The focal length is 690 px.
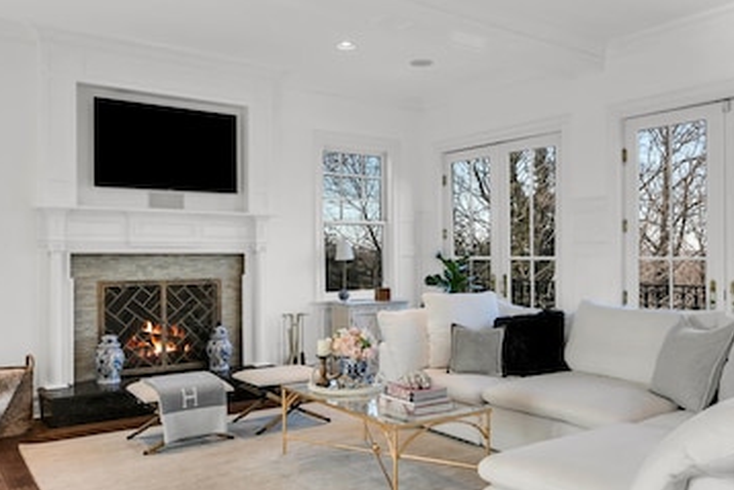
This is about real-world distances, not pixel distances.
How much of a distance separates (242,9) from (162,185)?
1.73 meters

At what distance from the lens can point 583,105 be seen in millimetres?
5490

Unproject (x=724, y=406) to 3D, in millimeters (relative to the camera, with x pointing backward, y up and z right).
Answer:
(-1997, -473, 1044)

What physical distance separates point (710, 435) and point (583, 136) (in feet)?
12.9

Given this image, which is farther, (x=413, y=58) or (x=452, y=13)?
(x=413, y=58)

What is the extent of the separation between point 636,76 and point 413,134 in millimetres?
2545

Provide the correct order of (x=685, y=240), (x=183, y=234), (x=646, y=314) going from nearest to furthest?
(x=646, y=314)
(x=685, y=240)
(x=183, y=234)

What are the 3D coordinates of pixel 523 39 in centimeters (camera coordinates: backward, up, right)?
(-471, 139, 107)

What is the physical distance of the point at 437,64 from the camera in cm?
575

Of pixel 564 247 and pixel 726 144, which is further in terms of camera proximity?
pixel 564 247

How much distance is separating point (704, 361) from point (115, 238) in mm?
4152

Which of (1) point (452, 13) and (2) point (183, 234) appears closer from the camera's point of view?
(1) point (452, 13)

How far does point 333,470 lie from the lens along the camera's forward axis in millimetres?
3758

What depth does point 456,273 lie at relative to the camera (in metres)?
6.33

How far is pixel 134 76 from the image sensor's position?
5387mm

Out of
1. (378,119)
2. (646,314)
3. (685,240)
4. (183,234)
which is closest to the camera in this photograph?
(646,314)

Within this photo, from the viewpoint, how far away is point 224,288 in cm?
594

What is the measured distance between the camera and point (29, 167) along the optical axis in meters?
5.06

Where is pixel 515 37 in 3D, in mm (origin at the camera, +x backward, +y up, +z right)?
(-4658, 1386, 999)

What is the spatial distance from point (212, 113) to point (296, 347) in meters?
2.13

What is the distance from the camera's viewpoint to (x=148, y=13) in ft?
15.0

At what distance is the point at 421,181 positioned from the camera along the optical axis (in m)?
7.11

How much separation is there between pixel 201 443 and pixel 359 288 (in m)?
2.75
